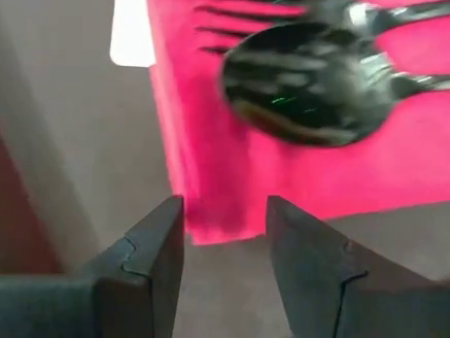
Prompt: what depth is the red napkin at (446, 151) at
Response: 12.0 centimetres

Prompt: Which way, and how far, should the hand shift sideways to be centered on the spoon at (315, 87)?
Response: Right by 3.2 centimetres

Prompt: wrist cam: the red napkin above or below the jaws' center line, how far
Response: Up by 1.5 centimetres

